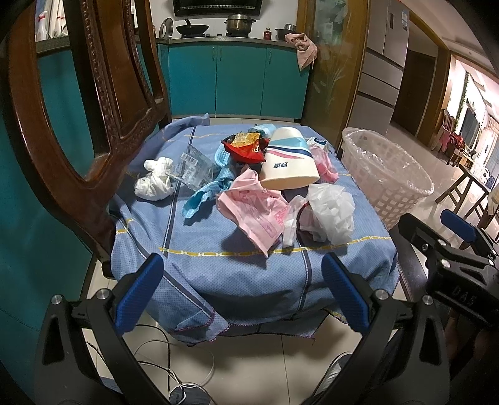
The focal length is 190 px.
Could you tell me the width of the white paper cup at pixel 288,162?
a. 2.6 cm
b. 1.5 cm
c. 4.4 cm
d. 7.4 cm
d
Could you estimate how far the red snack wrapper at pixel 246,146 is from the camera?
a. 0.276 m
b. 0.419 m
a
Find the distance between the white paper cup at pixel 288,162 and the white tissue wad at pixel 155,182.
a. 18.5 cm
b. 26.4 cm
a
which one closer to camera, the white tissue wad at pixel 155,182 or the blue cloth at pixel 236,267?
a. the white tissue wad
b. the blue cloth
b
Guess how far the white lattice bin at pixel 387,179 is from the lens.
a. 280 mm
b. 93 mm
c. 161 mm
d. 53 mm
a
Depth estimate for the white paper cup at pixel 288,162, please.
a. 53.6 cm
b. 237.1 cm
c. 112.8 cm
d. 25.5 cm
d
